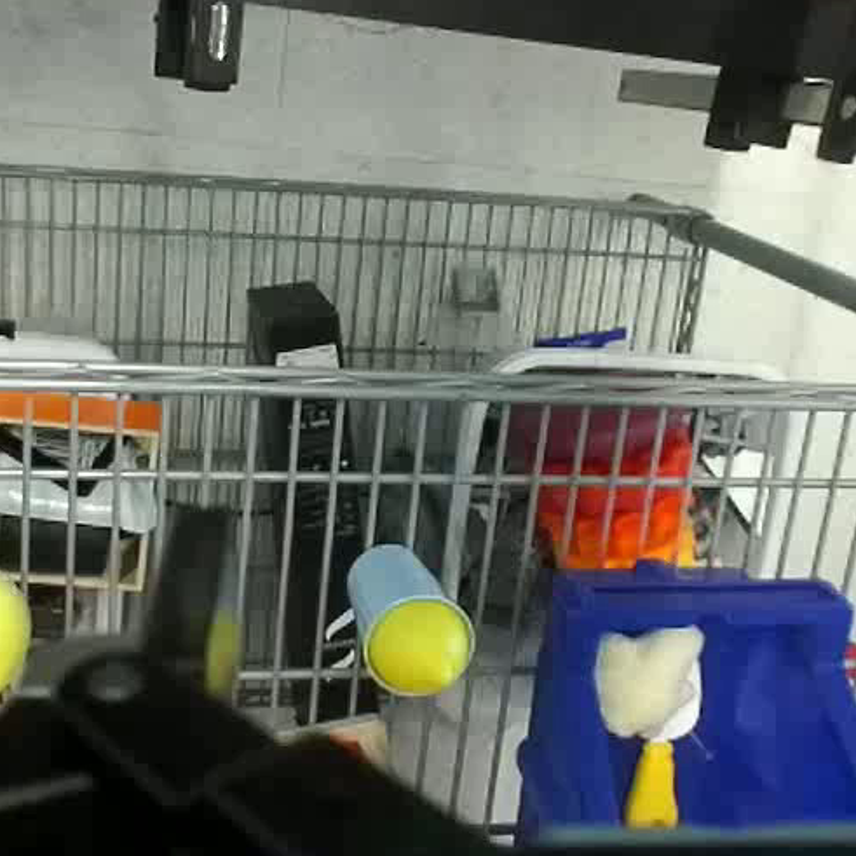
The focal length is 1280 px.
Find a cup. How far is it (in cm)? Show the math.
Position in the image: (415, 630)
Opposite edges: (364, 654), (442, 590)
Size in the image = √((442 - 364)² + (654 - 590)²) = 101 px
Real size ≈ 4.4 cm
Depth = focal length · real size / size in the image = 1280 · 4.4 / 101 = 55.8 cm
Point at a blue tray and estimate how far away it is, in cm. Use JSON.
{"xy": [780, 766], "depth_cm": 62.4}
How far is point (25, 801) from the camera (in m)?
0.111
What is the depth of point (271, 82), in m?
1.238
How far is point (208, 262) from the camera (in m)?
1.250
